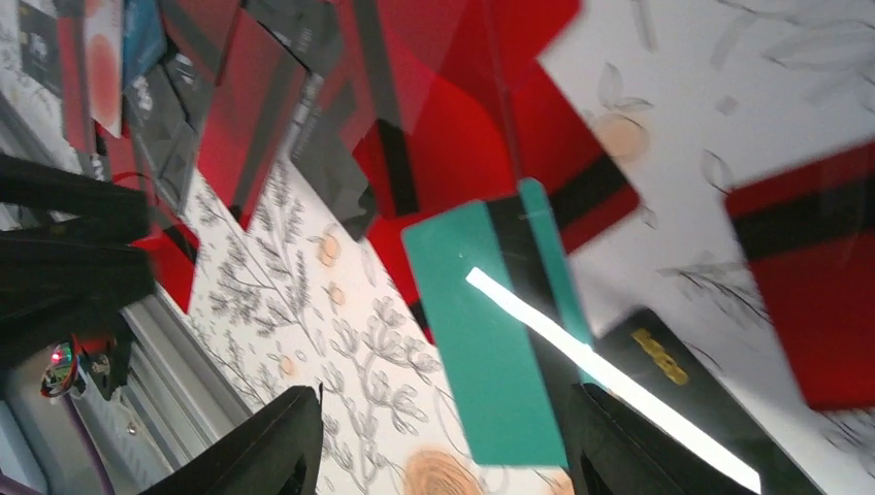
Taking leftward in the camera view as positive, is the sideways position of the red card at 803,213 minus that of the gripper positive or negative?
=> negative
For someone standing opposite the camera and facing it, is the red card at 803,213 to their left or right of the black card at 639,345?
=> left
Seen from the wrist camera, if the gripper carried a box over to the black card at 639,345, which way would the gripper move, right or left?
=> right
